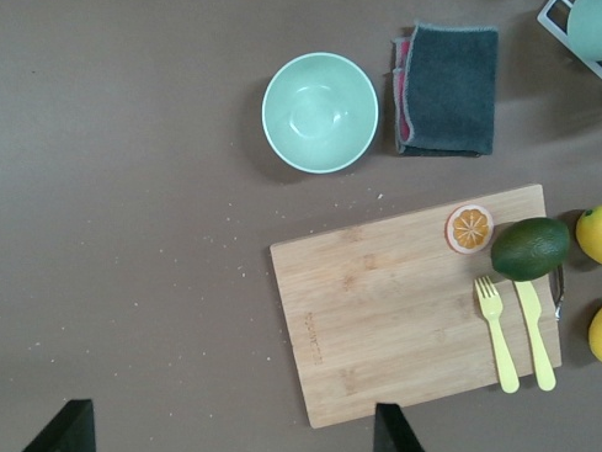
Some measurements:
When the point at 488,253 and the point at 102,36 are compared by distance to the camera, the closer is the point at 102,36.
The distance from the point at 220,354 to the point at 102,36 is 38.4 centimeters.
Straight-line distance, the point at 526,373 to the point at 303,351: 28.7 centimeters.
